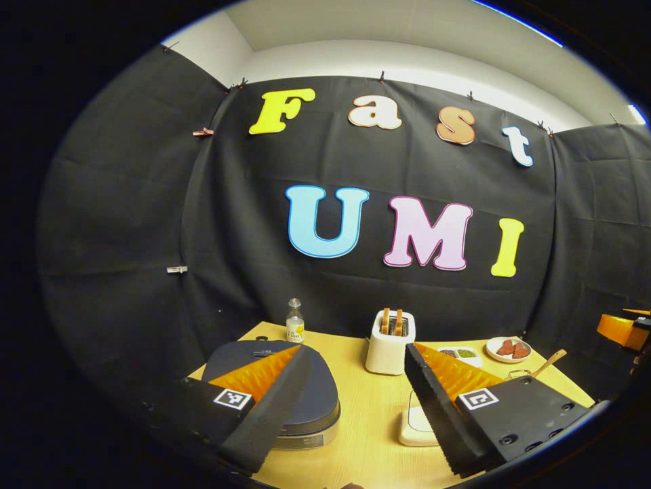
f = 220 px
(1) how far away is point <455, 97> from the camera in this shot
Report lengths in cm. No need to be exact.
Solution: 71 centimetres
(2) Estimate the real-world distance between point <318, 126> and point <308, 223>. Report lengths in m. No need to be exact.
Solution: 0.51 metres
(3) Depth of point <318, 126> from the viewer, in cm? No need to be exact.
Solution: 85 centimetres
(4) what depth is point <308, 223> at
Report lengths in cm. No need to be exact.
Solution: 85 centimetres
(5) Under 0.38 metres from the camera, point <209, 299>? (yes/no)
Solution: no
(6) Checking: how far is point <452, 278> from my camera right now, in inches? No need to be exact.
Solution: 30 inches
